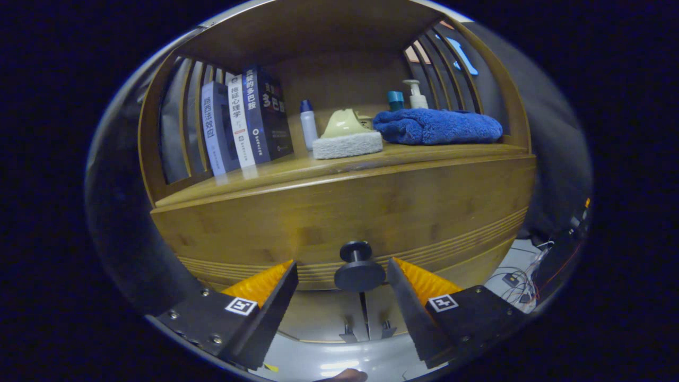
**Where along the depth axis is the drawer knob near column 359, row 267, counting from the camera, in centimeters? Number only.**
10.8

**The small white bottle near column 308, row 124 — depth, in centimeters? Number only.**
34.7

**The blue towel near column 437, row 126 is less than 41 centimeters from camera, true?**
Yes.

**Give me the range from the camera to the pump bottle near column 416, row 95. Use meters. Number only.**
0.341

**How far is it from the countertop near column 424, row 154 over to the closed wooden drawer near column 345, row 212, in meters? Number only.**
0.089

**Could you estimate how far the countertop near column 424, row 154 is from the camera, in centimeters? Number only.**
13.4

